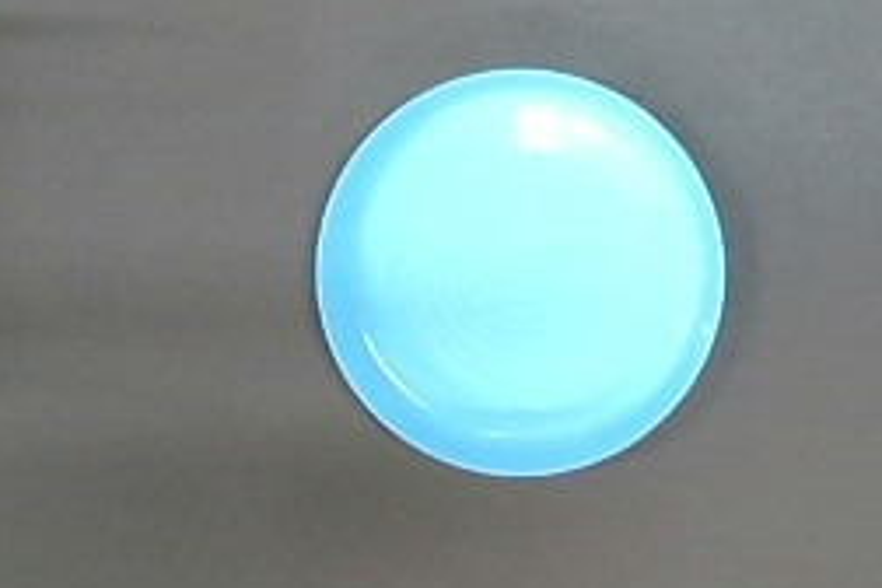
how wide the pale blue plate located at x=519, y=267 is in inches? Leave out the unit. Answer: 7.3
